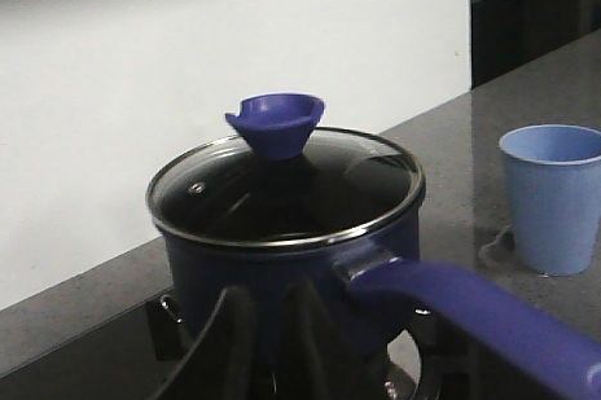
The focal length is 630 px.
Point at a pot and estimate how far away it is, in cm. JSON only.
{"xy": [275, 206], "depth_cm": 35.3}
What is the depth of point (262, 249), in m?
0.32
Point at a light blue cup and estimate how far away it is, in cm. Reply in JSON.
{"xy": [557, 165], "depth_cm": 47.3}
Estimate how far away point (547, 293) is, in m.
0.50
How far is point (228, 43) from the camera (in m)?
0.68
